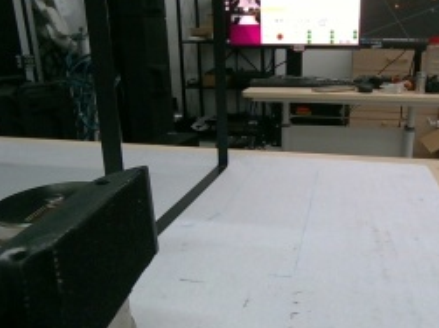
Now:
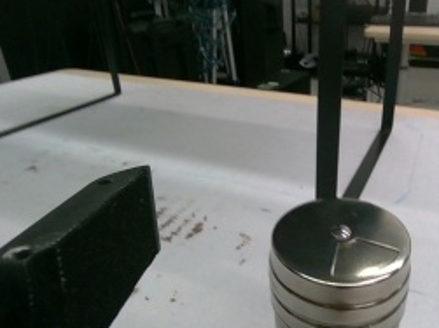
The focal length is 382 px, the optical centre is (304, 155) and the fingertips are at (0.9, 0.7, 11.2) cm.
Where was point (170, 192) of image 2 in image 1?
out of view
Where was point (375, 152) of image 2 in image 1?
[205, 184]
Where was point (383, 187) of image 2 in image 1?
[201, 209]
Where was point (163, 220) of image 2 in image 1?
out of view
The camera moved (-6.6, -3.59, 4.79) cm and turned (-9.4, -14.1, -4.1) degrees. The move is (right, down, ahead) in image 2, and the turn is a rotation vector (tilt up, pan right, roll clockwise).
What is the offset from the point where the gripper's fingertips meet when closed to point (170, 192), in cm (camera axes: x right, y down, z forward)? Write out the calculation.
Match in image 1: out of view, so can't triangulate
Depth ≈ 28.2 cm
Right of the camera = (x − centre x) × depth / focal length = (170 − 304) × 28.2 / 382 = -9.9 cm
Down from the camera = (y − centre y) × depth / focal length = (192 − 155) × 28.2 / 382 = 2.7 cm
From the fingertips = (right, down, depth) − fingertips = (-9.9, 2.7, 28.2) − (0.9, 0.7, 11.2) = (-10.8, 2.0, 17.0) cm
Between the fingers? no
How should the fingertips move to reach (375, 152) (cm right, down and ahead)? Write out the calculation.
Match in image 1: (205, 184)
Lens distortion: small
Corrected for the turn = (205, 184) rotated by (9.4, 14.1, 4.1) degrees = (302, 117)
Shift in x = 302 − 375 = -73 px
Pixels from centre = 302 − 304 = -2 px
Depth = (focal length × move right − pixels from centre × move ahead) / shift = (382 × (-6.6) − (-2) × 4.79) / (-73) = (-2521.2 − (-9.58)) / (-73) = -2511.62 / (-73) = 34.4 cm
Right of the camera = (x − centre x) × depth / focal length = (375 − 304) × 34.4 / 382 = 6.4 cm
Down from the camera = (y − centre y) × depth / focal length = (152 − 155) × 34.4 / 382 = -0.3 cm
From the fingertips = (right, down, depth) − fingertips = (6.4, -0.3, 34.4) − (0.9, 0.7, 11.2) = (5.5, -1.0, 23.2) cm
Between the fingers? no
